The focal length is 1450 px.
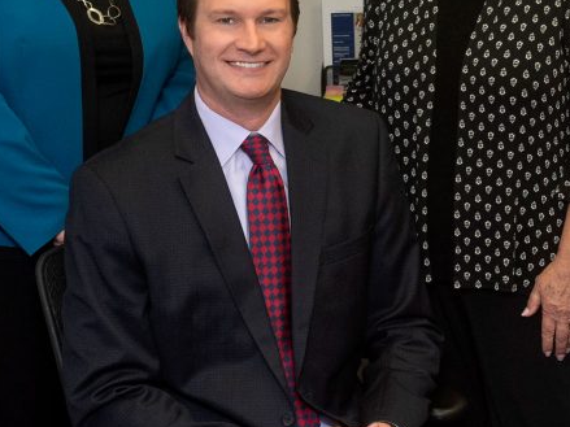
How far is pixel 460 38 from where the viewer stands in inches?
96.3

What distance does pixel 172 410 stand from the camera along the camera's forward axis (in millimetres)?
2173

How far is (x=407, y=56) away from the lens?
8.19ft

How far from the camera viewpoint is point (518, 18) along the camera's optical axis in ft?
7.89

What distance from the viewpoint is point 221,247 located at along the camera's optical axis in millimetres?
2202

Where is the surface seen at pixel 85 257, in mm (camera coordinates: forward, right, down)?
(2199, -294, 64)

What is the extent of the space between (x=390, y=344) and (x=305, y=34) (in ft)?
5.13

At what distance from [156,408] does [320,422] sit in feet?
0.86

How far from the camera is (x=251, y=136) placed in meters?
2.28

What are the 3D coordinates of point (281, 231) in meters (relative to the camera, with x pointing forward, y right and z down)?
(2.26, -0.01, 0.03)

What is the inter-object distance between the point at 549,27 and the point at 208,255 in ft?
2.30

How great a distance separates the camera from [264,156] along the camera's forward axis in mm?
2269

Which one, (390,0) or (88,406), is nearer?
(88,406)

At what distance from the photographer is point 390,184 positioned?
7.74 ft

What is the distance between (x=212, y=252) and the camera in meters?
2.20

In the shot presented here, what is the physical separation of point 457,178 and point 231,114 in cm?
44

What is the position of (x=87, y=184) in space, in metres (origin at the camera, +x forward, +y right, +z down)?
(2.21, -0.29, -0.04)

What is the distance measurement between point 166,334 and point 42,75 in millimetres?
581

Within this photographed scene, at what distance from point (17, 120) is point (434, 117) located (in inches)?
27.8
